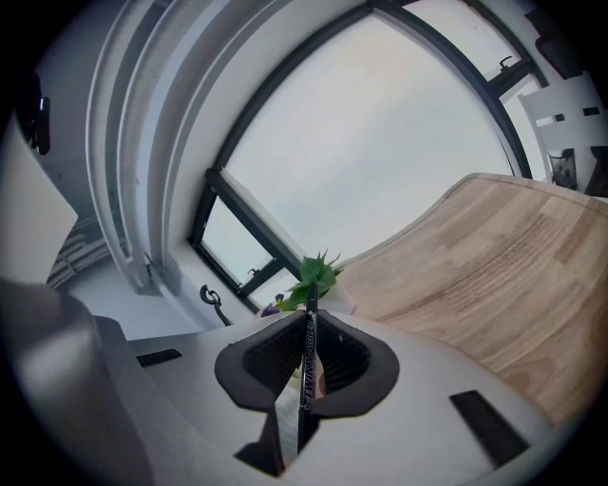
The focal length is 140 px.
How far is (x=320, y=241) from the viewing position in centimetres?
97.7

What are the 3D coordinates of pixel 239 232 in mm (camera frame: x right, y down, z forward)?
(-587, -81, 1122)

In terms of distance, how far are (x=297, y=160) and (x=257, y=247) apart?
726 mm

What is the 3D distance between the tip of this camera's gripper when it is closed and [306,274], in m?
0.237

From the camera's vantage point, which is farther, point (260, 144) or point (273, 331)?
point (260, 144)

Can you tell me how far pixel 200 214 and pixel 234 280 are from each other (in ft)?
2.515

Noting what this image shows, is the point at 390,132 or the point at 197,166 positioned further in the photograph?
the point at 197,166

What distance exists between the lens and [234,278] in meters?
1.442

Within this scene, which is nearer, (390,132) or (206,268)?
(390,132)

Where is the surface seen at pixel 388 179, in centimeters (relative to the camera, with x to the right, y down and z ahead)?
(42.2, -33.8, 69.0)

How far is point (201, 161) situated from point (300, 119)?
71.5 cm

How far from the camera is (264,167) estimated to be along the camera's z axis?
86.3cm

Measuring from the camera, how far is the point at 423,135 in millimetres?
526

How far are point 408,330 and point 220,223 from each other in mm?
1385

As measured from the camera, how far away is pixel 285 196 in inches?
35.86

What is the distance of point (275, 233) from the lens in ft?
3.403

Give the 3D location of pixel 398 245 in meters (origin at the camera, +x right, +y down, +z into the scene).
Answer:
(0.259, 0.010, 0.385)

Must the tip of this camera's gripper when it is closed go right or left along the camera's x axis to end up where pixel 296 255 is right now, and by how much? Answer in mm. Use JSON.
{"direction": "left", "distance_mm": 94}

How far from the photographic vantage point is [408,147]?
582 mm

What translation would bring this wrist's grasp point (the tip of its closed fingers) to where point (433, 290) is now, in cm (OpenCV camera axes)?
(22.0, 3.2, 8.9)

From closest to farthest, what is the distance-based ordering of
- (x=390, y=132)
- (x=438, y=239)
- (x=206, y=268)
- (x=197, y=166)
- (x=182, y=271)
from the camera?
1. (x=438, y=239)
2. (x=390, y=132)
3. (x=197, y=166)
4. (x=182, y=271)
5. (x=206, y=268)

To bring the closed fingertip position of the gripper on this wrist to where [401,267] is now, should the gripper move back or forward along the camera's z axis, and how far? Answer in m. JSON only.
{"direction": "forward", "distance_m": 0.204}

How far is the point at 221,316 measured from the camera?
0.909 metres

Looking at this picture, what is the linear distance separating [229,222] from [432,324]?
1.318 m

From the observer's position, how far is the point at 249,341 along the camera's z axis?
62mm

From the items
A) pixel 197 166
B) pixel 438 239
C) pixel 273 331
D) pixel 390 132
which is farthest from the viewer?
pixel 197 166

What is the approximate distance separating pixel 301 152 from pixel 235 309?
5.157 ft
